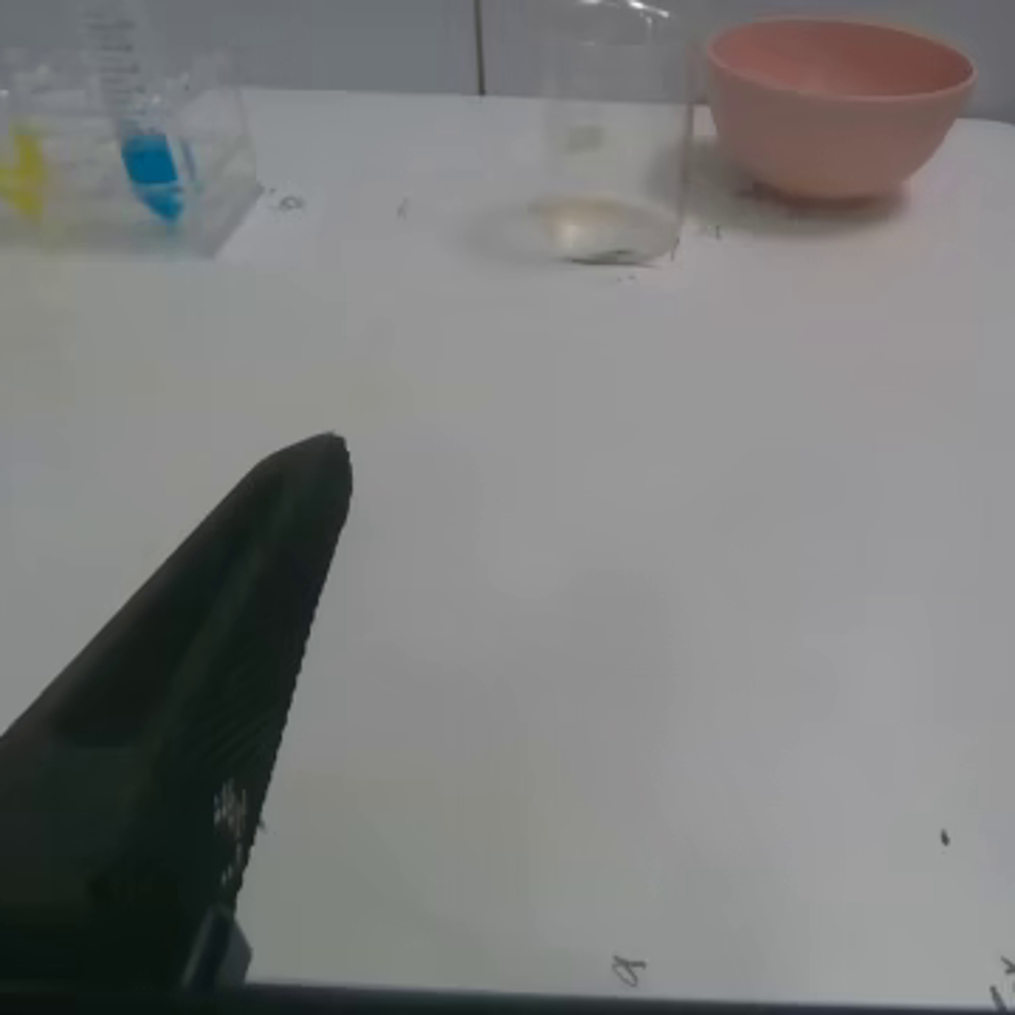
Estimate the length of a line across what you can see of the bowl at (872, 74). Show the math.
Actual span ≈ 12.9 cm
Opposite edges: (711, 108), (962, 108)
Apparent span = 962 − 711 = 251 px
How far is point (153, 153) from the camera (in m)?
0.436
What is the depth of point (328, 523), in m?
0.109
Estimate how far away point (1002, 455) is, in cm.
35.9
